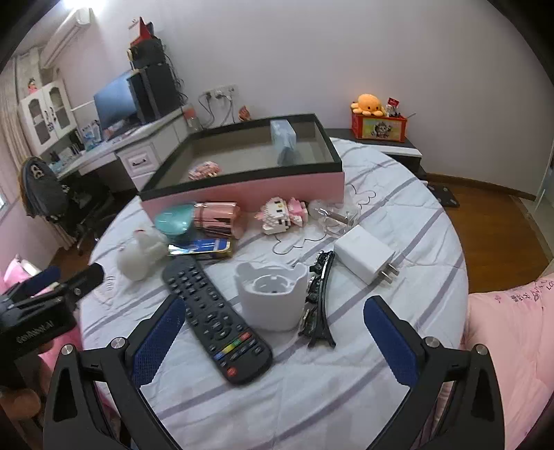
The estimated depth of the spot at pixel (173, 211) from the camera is 10.3 inches.
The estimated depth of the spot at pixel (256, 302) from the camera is 6.0 inches.
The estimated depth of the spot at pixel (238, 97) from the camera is 47.7 inches.
